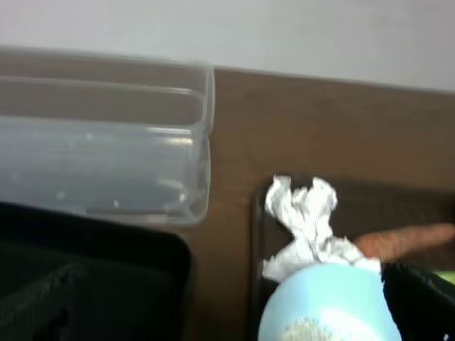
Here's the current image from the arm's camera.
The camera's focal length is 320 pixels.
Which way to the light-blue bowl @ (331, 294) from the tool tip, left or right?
Right.
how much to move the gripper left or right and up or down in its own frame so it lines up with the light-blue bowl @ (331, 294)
Right by 64 millimeters and down by 94 millimeters.
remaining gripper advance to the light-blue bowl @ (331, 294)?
78 millimeters.
